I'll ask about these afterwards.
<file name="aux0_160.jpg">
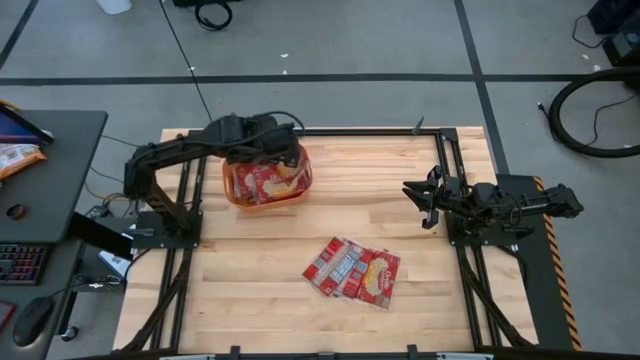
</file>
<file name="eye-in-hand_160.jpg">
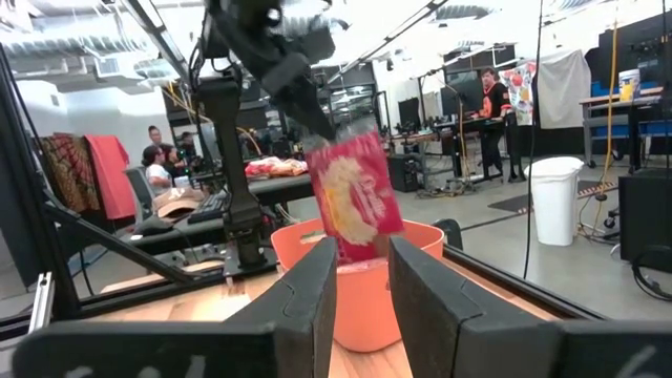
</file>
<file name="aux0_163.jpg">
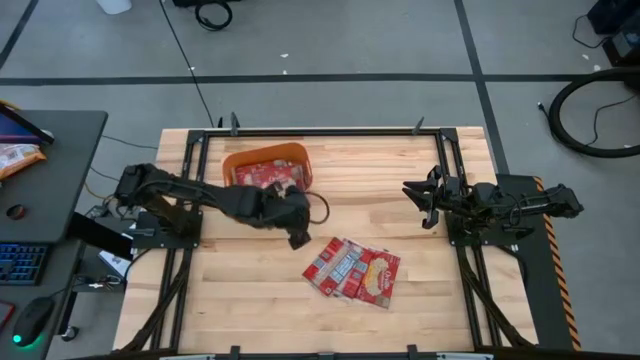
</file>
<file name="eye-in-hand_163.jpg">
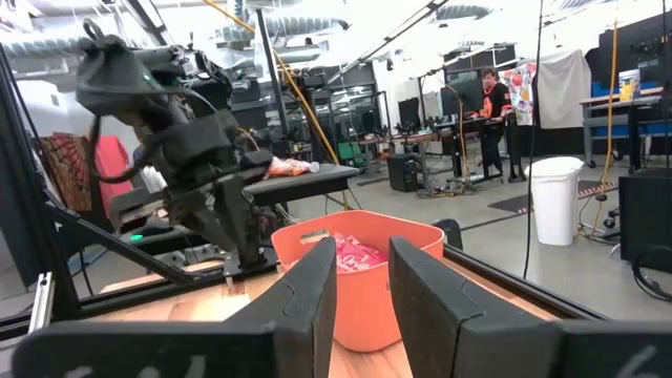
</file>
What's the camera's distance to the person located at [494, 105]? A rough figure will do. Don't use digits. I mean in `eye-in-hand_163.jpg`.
Four hundred ten centimetres.
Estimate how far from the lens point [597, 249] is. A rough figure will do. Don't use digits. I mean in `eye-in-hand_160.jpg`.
Two hundred thirty-four centimetres.
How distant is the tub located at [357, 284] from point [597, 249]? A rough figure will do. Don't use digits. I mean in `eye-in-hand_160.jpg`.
Two hundred sixty-nine centimetres.
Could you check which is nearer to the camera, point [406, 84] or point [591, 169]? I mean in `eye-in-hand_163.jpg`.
Point [591, 169].
